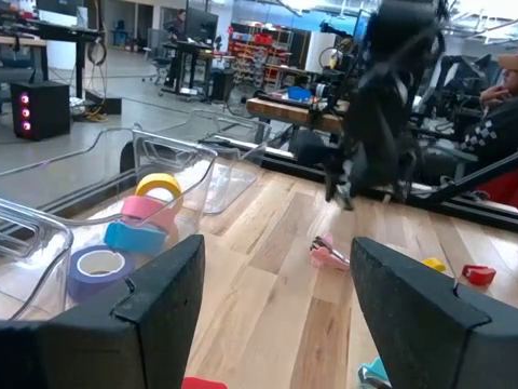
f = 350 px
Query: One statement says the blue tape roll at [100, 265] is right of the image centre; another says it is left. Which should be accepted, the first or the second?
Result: the second
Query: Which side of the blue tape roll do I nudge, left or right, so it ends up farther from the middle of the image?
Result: right
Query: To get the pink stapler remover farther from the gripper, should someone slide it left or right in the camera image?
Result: right
